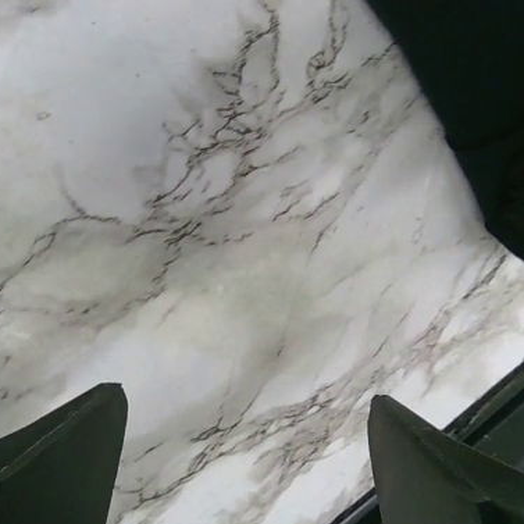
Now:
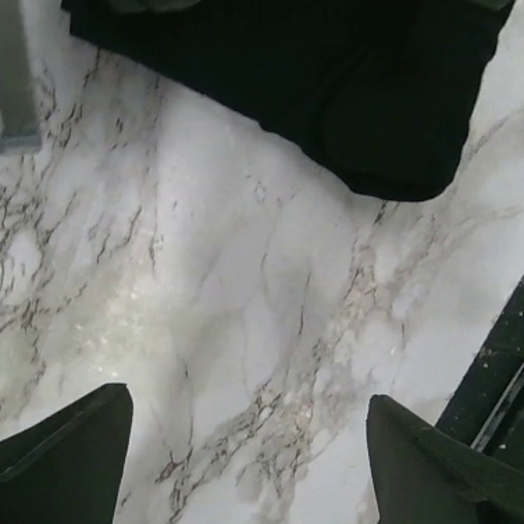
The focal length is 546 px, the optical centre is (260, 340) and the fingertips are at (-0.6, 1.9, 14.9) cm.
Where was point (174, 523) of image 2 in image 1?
[182, 483]
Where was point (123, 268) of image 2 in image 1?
[289, 237]
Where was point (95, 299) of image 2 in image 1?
[250, 251]
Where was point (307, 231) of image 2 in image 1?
[425, 282]
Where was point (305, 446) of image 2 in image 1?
[322, 447]
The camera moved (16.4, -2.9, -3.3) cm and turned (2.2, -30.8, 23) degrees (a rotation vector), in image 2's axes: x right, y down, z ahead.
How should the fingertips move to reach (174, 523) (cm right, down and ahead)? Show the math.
Match in image 1: (182, 483)
Lens distortion: small
Corrected for the turn = (182, 483) rotated by (-2.2, 30.8, -23) degrees = (558, 479)
Shift in x = 558 - 174 = 384 px
Pixels from centre = 558 - 260 = 298 px
Depth = (focal length · move right - pixels from centre · move ahead) / shift = (546 · 16.4 - 298 · (-3.3)) / 384 = (8954.4 - (-983.4)) / 384 = 9937.8 / 384 = 25.9 cm
Right of the camera = (x - centre x) · depth / focal length = (174 - 260) · 25.9 / 546 = -4.1 cm
Down from the camera = (y - centre y) · depth / focal length = (523 - 340) · 25.9 / 546 = 8.7 cm
From the fingertips = (right, down, depth) - fingertips = (-4.1, 8.7, 25.9) - (-0.6, 1.9, 14.9) = (-3.5, 6.8, 11.0) cm
Between the fingers? no
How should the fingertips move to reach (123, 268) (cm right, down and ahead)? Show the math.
Match in image 1: (289, 237)
Lens distortion: small
Corrected for the turn = (289, 237) rotated by (-2.2, 30.8, -23) degrees = (564, 173)
Shift in x = 564 - 123 = 441 px
Pixels from centre = 564 - 260 = 304 px
Depth = (focal length · move right - pixels from centre · move ahead) / shift = (546 · 16.4 - 304 · (-3.3)) / 441 = (8954.4 - (-1003.2)) / 441 = 9957.6 / 441 = 22.6 cm
Right of the camera = (x - centre x) · depth / focal length = (123 - 260) · 22.6 / 546 = -5.7 cm
Down from the camera = (y - centre y) · depth / focal length = (268 - 340) · 22.6 / 546 = -3.0 cm
From the fingertips = (right, down, depth) - fingertips = (-5.7, -3.0, 22.6) - (-0.6, 1.9, 14.9) = (-5.1, -4.9, 7.7) cm
Between the fingers? no
